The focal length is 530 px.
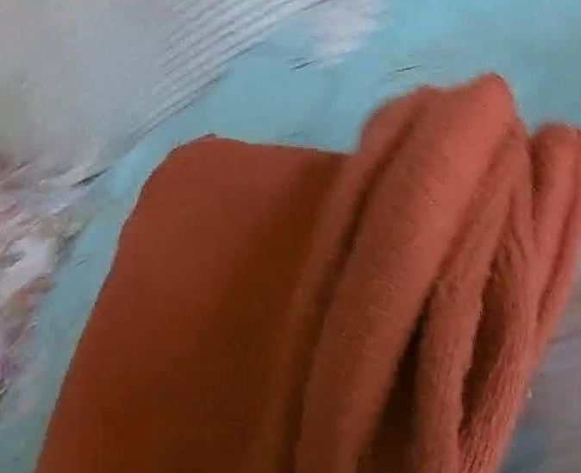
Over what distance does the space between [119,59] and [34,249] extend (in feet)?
0.96

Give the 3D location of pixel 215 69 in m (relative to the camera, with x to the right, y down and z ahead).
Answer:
(-0.067, -0.148, 0.449)

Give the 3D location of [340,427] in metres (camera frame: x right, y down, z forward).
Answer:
(0.008, 0.032, 0.086)

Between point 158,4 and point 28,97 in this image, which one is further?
point 28,97

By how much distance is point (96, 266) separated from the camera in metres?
0.50

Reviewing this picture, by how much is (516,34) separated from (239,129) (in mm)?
213

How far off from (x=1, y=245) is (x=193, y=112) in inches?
13.87

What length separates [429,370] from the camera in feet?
0.28

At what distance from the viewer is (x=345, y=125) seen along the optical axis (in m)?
0.29

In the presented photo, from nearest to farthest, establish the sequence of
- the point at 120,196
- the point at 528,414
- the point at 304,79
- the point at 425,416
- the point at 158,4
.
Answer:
the point at 425,416
the point at 528,414
the point at 304,79
the point at 158,4
the point at 120,196

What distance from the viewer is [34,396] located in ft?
1.60

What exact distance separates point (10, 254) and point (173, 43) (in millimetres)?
367

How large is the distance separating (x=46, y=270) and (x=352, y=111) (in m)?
0.49

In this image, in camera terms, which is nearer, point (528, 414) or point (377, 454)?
point (377, 454)

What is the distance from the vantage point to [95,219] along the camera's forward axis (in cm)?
57.1

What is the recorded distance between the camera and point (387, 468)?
80 millimetres

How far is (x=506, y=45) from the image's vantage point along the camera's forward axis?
0.23 m

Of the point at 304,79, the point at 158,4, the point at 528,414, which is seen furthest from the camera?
the point at 158,4

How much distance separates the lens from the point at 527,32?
0.23 m

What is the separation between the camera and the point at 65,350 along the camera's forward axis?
1.535 ft

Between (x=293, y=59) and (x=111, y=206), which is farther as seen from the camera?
(x=111, y=206)

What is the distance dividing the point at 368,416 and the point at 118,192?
0.50m

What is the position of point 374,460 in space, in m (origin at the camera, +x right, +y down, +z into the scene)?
(0.014, 0.037, 0.083)
